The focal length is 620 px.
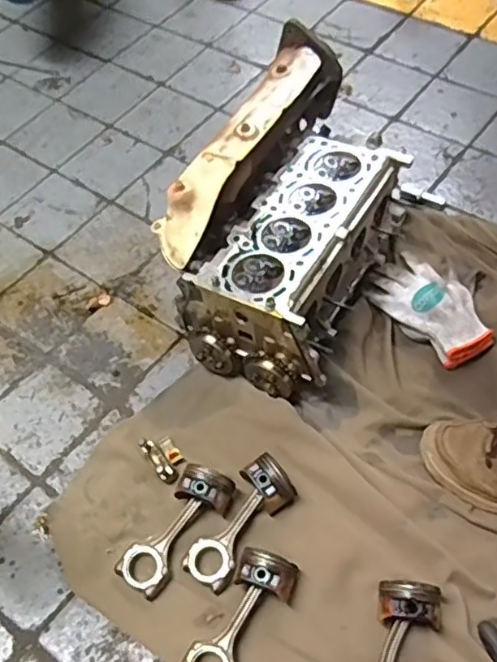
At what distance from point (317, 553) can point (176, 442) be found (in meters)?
0.25

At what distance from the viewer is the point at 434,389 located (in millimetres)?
865

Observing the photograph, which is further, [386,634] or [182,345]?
[182,345]

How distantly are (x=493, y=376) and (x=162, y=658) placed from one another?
0.58 meters

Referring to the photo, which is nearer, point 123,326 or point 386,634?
point 386,634

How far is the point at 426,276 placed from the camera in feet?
3.06

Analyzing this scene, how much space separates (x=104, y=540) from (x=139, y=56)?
0.99m

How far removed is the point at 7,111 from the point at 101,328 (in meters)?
0.55

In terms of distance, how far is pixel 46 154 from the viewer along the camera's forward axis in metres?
1.19

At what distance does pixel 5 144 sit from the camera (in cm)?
120.8

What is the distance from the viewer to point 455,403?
0.85m

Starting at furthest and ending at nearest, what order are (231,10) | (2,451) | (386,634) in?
1. (231,10)
2. (2,451)
3. (386,634)

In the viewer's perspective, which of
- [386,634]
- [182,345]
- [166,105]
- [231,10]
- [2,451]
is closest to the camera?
[386,634]

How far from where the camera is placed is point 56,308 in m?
0.99

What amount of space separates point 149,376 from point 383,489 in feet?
1.24

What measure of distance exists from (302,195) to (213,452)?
14.63 inches

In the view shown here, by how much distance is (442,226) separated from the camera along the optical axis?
1.00m

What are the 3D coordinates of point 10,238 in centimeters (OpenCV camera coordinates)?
(-40.4, -15.0, 108.1)

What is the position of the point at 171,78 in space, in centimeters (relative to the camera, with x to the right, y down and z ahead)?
(-14.9, -48.2, 129.0)

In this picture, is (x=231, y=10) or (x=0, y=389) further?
(x=231, y=10)

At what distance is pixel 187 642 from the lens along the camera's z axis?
2.253 ft

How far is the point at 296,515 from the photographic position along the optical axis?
0.76m

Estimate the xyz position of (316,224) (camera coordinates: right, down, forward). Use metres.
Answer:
(0.089, -0.135, 0.840)
